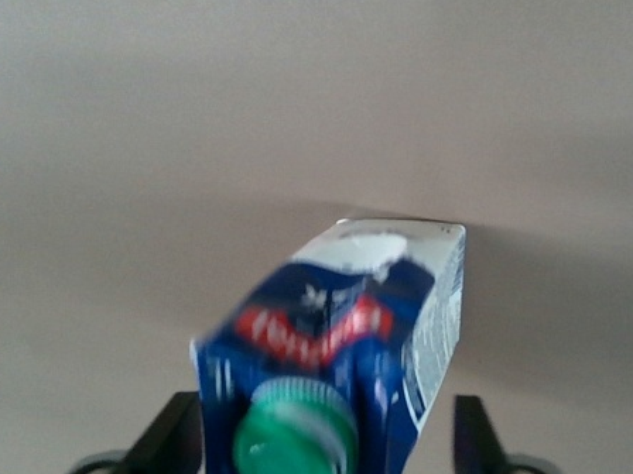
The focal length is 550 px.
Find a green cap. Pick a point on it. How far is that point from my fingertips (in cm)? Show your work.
Where the fingertips would meet: pixel (332, 418), depth ≈ 16.4 cm
Green cap: pixel (297, 435), depth ≈ 12.8 cm
Ahead = object depth - fingertip depth = 12.8 - 16.4 = -3.6 cm
Right of the fingertips ≈ -0.6 cm
Down from the fingertips ≈ -0.9 cm
Straight-line distance = √(ahead² + right² + down²) = √((-3.6)² + (-0.6)² + (-0.9)²) = 3.8 cm
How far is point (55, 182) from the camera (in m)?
0.35
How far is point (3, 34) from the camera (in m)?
0.33
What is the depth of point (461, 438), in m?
0.14
